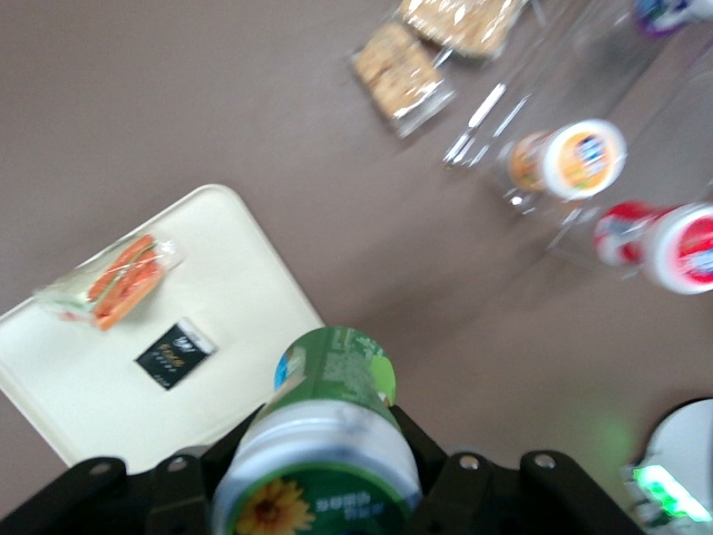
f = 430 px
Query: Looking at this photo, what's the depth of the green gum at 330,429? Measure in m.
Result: 0.101
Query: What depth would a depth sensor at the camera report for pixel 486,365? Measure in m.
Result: 0.535
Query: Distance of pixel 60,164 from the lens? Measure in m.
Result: 0.474
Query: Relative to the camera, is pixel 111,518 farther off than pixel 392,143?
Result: No.
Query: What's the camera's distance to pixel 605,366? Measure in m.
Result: 0.539
